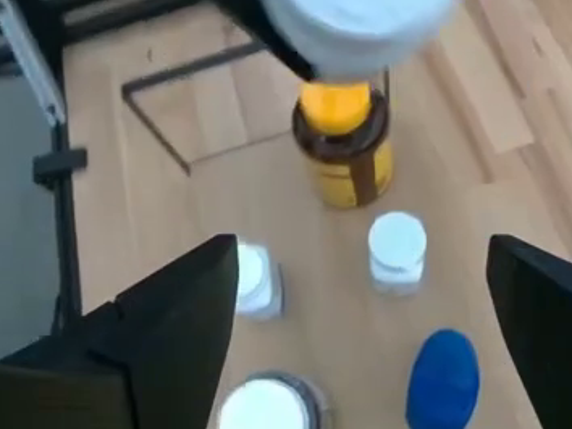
Switching this landscape shot to portrait by rotating it 90 degrees to the right, is the white-capped bottle near (x=396, y=231) below or above the cap near (x=264, y=413)?
=> below
If this picture were rotated 180 degrees, would the cap near (x=264, y=413) end up to the left or right of the white-capped bottle near (x=396, y=231)?
=> right
